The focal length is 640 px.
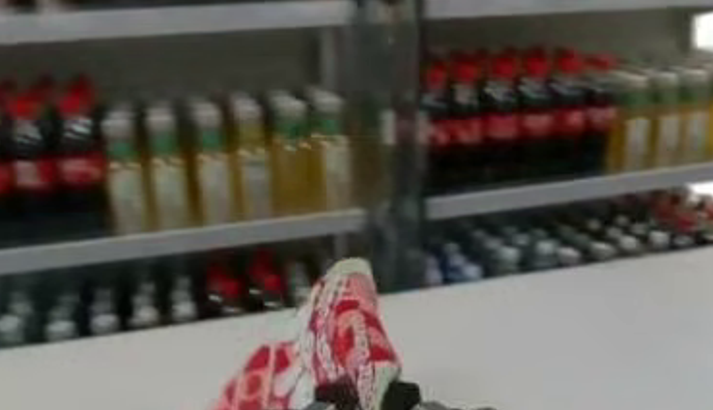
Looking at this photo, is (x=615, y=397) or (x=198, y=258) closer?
(x=615, y=397)

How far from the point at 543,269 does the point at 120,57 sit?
968mm

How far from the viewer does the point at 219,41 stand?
4.432 feet

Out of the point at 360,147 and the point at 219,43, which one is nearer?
the point at 360,147

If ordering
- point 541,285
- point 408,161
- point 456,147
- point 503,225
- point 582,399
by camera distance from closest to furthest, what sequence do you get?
point 582,399
point 541,285
point 408,161
point 456,147
point 503,225

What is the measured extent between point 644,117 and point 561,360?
0.943 metres

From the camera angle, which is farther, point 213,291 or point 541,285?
point 213,291

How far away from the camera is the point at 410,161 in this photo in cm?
104.8

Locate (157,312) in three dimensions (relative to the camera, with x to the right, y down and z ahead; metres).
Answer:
(-0.373, 0.200, 1.164)

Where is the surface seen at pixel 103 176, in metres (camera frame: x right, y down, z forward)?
(-0.423, -0.046, 1.043)

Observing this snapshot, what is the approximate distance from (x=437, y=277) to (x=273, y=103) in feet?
1.509

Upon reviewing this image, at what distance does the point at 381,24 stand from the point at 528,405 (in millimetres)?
708

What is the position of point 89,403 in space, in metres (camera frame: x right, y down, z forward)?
(-0.201, 0.148, 0.461)

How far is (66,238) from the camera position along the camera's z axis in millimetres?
1036

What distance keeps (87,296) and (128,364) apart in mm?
781

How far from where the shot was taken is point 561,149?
1279mm

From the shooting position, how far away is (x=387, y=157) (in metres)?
1.064

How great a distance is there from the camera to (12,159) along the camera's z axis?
995mm

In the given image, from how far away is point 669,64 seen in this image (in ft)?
4.650

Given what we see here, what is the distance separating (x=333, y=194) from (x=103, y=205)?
399 mm

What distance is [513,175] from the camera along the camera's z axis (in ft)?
4.150

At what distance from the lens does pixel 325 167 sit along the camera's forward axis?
1144mm

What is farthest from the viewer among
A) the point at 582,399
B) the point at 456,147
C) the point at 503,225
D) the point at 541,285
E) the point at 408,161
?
the point at 503,225
